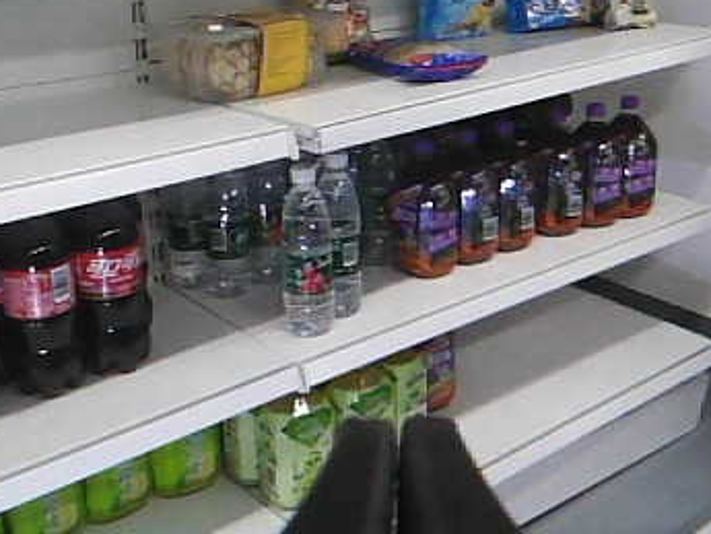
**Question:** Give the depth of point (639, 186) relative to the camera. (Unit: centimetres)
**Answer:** 165.5 cm.

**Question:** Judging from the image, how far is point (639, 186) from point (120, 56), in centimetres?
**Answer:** 84.5 cm.

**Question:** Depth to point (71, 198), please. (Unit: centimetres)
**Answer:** 98.8 cm.

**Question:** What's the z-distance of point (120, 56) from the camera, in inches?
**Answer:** 53.0 in.

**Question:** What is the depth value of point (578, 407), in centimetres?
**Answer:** 162.3 cm.

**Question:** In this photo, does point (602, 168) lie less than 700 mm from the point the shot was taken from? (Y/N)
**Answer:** N.

